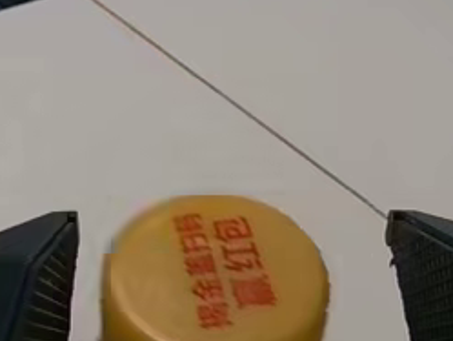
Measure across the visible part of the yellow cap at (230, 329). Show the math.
Actual size ≈ 2.5 cm
Edge pixels: (103, 326), (321, 332)
Size in pixels = sqrt((321 - 103)^2 + (332 - 326)^2) = 218 px
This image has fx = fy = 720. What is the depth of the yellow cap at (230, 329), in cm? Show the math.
Distance from the camera = focal length * actual size / size in pixels = 720 * 2.5 / 218 = 8.3 cm
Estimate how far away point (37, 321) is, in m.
0.075
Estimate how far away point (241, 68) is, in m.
0.499
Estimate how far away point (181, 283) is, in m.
0.083
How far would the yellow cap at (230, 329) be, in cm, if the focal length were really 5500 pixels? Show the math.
Distance from the camera = focal length * actual size / size in pixels = 5500 * 2.5 / 218 = 63.1 cm
